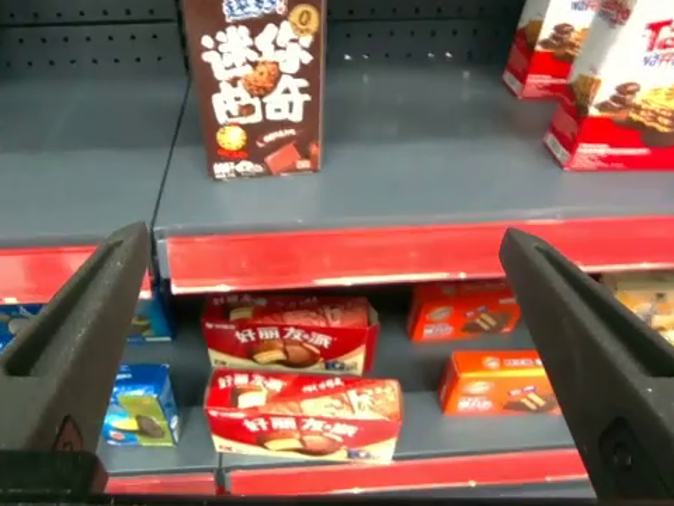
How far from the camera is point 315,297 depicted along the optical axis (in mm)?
649

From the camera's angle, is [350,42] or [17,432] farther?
[350,42]

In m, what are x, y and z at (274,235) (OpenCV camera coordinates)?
(-0.043, -0.012, 0.313)

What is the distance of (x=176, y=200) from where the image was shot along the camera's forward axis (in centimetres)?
33.6

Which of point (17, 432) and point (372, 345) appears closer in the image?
point (17, 432)

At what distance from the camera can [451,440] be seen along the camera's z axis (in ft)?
2.08

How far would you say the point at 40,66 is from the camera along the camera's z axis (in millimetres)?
478

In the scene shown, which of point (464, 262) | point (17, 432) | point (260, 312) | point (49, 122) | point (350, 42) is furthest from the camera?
point (260, 312)

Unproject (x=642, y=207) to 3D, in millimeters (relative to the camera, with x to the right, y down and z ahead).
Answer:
(224, -34, 357)

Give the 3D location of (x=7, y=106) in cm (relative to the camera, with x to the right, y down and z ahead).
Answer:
(-33.8, -15.1, 43.9)

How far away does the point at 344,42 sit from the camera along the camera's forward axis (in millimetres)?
512

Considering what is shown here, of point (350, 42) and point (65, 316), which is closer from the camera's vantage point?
point (65, 316)

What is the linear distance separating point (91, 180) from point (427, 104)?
1.054ft

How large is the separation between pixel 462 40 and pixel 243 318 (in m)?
0.44

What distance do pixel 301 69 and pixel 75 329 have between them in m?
0.27

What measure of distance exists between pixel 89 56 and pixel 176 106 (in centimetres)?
13.3

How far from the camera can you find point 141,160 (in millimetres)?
376

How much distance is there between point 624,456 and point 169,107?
461mm

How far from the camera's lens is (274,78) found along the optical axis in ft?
1.01

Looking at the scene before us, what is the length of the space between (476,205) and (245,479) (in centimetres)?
46.1

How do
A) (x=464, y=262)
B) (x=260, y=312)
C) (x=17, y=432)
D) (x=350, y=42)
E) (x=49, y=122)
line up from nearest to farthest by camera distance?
(x=17, y=432) → (x=464, y=262) → (x=49, y=122) → (x=350, y=42) → (x=260, y=312)

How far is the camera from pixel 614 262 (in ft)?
1.17

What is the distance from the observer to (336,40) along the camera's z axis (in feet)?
1.67
